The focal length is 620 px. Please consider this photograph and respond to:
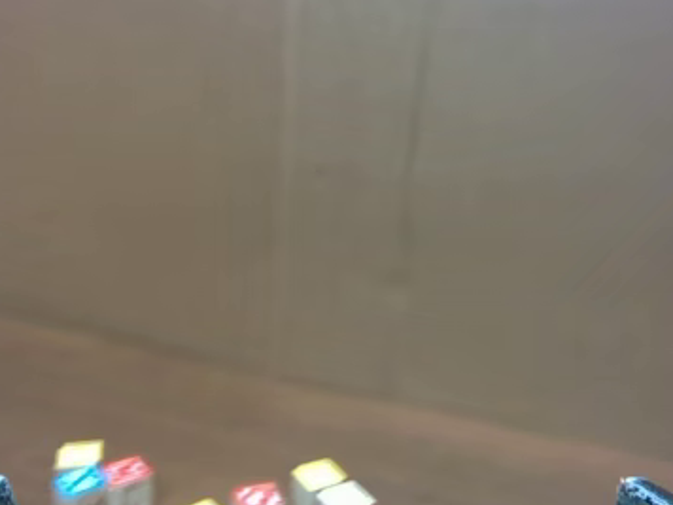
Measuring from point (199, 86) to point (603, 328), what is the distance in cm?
49.3

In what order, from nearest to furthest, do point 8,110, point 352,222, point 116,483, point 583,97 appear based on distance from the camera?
point 116,483, point 583,97, point 352,222, point 8,110

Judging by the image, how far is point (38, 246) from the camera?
0.82 meters

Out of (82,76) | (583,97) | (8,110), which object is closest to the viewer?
(583,97)

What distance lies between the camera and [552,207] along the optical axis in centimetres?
58.4

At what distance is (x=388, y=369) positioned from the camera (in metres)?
0.66

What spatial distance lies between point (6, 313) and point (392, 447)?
610 millimetres

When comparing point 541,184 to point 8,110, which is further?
point 8,110

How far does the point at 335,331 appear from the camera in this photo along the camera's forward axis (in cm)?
67.9

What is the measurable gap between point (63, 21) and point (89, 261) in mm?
297

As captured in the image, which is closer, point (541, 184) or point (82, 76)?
point (541, 184)

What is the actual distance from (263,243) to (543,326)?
310 millimetres

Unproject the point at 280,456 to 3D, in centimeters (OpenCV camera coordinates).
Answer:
(-5.0, 18.1, 53.5)

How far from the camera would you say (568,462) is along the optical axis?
0.56 m

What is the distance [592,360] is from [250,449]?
333 millimetres

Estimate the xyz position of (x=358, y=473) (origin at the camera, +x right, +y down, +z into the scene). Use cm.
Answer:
(1.8, 18.9, 51.6)

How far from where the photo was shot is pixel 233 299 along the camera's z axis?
0.72m

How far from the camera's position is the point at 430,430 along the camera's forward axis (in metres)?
0.60

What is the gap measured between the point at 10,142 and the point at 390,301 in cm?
55.7

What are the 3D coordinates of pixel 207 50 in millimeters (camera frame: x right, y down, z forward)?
(-144, -223, 684)

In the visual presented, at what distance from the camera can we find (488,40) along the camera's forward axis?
0.58 m

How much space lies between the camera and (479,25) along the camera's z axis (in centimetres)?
58.2

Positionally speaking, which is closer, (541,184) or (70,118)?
(541,184)
